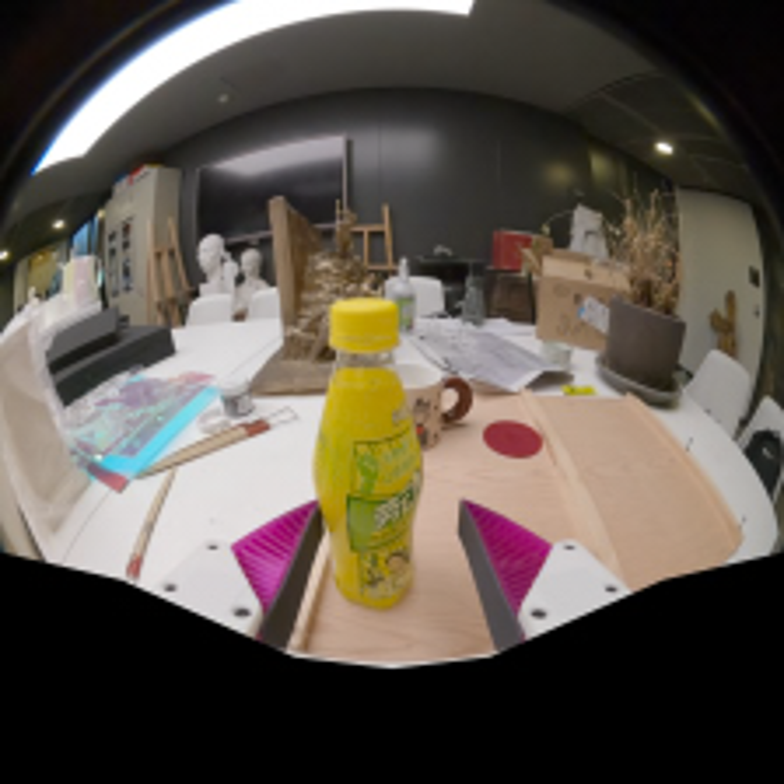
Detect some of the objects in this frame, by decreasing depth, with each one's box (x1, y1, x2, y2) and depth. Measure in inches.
white plaster bust: [234, 248, 270, 312]; 85.7 in
wooden easel: [147, 217, 196, 326]; 84.0 in
white plaster bust: [196, 234, 238, 294]; 79.1 in
cardboard box: [494, 231, 553, 273]; 74.1 in
white chair: [385, 276, 444, 318]; 70.0 in
white chair: [186, 294, 231, 326]; 64.2 in
white chair: [245, 287, 280, 322]; 58.9 in
cardboard box: [536, 252, 630, 350]; 31.0 in
wooden board: [270, 196, 322, 336]; 23.8 in
small glass jar: [217, 378, 252, 420]; 18.6 in
paintbrush: [136, 410, 298, 480]; 16.9 in
red round coaster: [483, 420, 542, 458]; 16.5 in
wooden board: [298, 392, 742, 665]; 12.8 in
yellow plastic bottle: [315, 298, 424, 609]; 5.5 in

